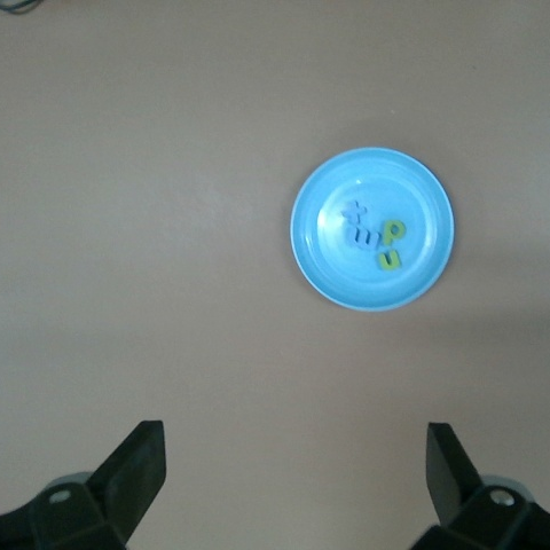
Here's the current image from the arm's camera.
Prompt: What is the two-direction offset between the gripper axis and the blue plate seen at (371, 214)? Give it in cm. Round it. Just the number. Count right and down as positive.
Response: 7, -11

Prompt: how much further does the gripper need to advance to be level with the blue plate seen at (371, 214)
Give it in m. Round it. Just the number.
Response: 0.41

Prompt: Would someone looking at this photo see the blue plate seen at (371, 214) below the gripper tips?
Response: no

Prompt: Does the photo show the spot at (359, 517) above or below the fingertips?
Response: below

